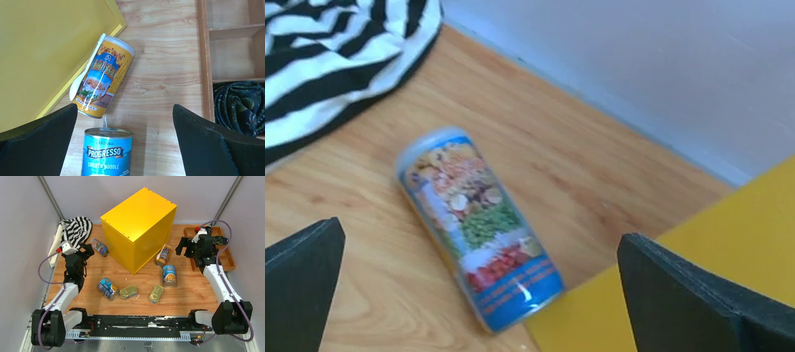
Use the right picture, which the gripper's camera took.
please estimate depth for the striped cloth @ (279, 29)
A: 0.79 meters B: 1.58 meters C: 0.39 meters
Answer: C: 0.39 meters
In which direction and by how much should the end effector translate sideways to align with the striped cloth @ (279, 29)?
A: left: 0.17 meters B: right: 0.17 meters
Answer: A: left: 0.17 meters
